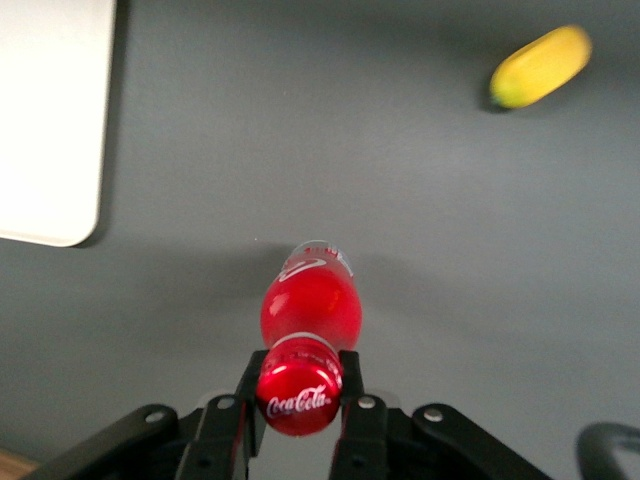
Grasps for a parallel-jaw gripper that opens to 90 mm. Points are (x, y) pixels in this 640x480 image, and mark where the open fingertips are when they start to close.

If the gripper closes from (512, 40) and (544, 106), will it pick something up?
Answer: Yes

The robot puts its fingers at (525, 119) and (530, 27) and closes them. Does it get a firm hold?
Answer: Yes

